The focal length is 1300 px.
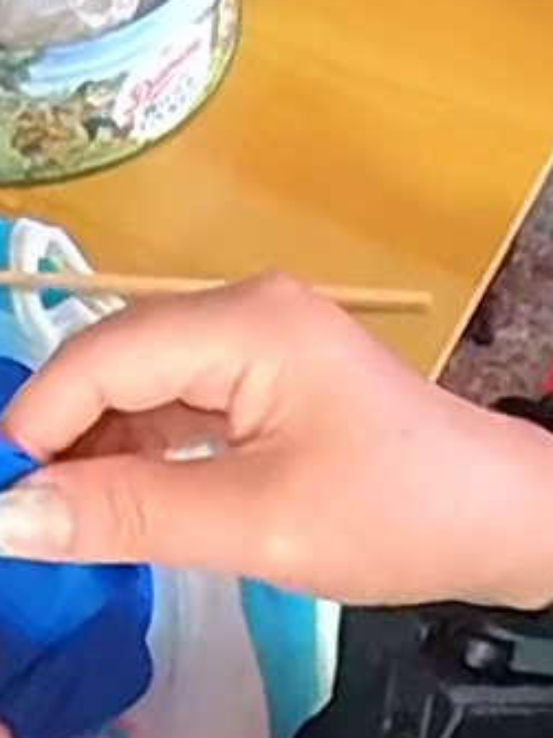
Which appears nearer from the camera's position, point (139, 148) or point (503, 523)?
point (503, 523)

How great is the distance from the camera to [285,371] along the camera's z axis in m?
0.289

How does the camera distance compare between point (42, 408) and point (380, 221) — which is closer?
point (42, 408)

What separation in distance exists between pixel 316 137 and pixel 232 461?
26.9 cm

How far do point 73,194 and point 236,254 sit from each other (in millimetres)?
69

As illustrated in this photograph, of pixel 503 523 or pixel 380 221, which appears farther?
pixel 380 221

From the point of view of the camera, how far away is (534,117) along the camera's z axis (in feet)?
1.758

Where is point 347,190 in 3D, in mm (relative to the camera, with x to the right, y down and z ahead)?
(28, -71, 516)

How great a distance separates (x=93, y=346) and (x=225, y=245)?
22.1cm

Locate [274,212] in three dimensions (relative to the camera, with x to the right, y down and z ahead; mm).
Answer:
(-1, -62, 509)

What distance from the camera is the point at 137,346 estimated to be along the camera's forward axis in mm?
288

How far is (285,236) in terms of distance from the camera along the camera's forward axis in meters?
0.508

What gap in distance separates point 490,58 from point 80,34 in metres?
0.193

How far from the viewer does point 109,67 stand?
0.473 meters

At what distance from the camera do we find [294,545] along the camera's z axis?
11.26 inches

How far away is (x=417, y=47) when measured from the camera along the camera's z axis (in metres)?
0.557

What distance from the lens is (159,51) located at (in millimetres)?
489

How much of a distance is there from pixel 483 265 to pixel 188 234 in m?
0.114

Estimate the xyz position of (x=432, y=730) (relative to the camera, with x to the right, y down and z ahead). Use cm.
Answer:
(3.9, 9.1, 33.7)

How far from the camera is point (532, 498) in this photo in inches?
12.20

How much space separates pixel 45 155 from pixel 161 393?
9.30 inches
